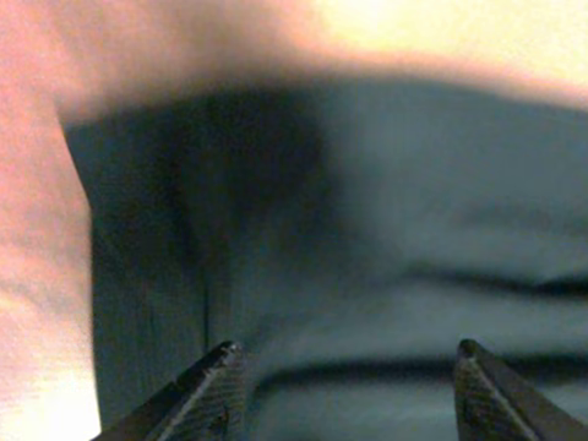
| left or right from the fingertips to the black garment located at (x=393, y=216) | right |
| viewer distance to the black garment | 19.4 cm |
